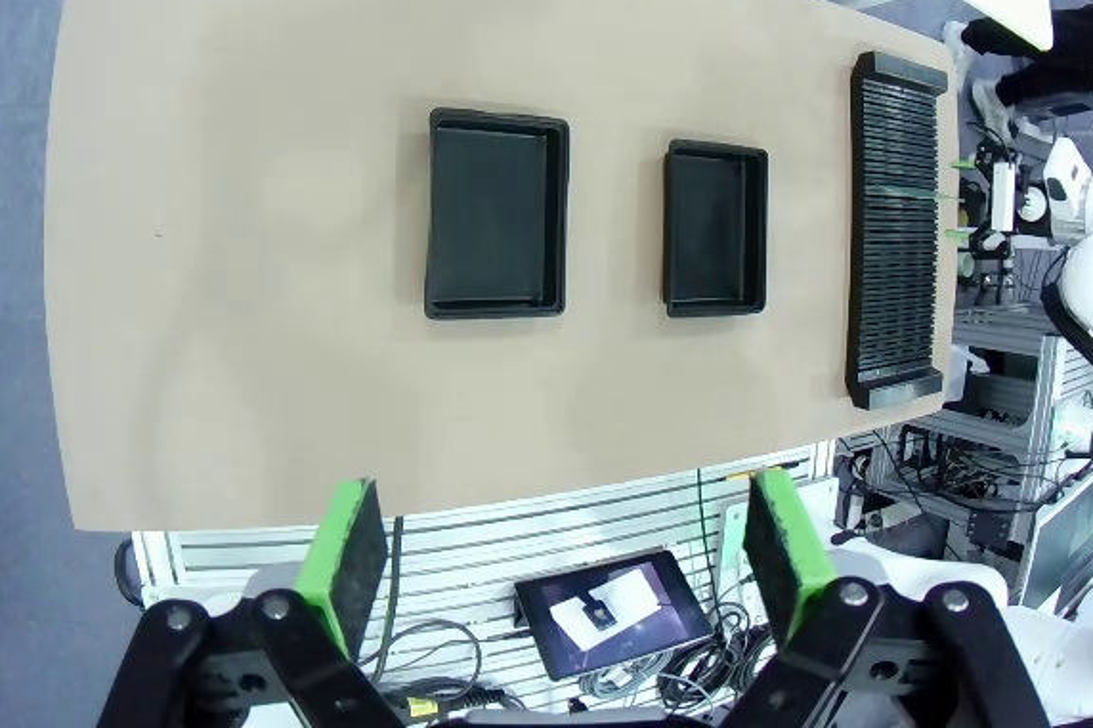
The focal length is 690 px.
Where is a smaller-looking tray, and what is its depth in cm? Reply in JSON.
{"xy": [713, 260], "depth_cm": 77.1}
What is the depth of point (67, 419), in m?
0.50
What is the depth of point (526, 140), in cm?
66.4
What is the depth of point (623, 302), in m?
0.73
